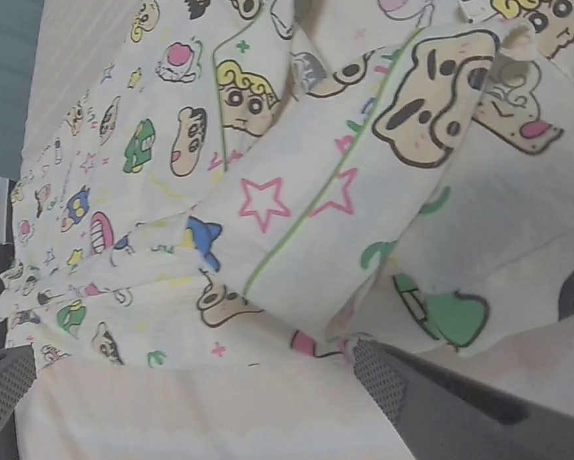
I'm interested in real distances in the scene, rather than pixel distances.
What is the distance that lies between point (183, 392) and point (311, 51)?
0.202m

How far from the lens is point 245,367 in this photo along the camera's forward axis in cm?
16.7

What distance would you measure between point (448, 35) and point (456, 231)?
2.87 inches

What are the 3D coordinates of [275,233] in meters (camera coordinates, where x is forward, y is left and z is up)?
(0.148, 0.005, -0.002)

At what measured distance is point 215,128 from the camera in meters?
0.207

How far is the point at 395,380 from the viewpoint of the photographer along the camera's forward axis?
0.087 meters

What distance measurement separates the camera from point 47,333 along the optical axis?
28.2cm

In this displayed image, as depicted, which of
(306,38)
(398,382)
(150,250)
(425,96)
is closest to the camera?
(398,382)

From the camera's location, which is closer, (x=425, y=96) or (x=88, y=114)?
(x=425, y=96)

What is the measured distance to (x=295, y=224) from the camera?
0.470 ft

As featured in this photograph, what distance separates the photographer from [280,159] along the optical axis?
15.0cm

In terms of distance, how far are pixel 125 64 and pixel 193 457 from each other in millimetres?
337

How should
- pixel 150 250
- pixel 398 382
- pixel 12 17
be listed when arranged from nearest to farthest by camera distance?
pixel 398 382, pixel 150 250, pixel 12 17

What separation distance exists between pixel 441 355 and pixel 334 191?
73 mm

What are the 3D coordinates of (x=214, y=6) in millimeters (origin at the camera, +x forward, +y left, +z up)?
(220, 47, 166)

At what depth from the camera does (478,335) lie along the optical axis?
11.2 cm

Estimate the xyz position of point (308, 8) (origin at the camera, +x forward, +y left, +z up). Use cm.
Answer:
(18.5, -2.0, 13.1)

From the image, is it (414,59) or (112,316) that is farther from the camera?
(112,316)

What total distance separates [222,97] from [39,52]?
2.389 feet

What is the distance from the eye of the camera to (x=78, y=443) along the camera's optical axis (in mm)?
238

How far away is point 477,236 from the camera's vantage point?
116 mm

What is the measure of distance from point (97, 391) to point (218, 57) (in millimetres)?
264
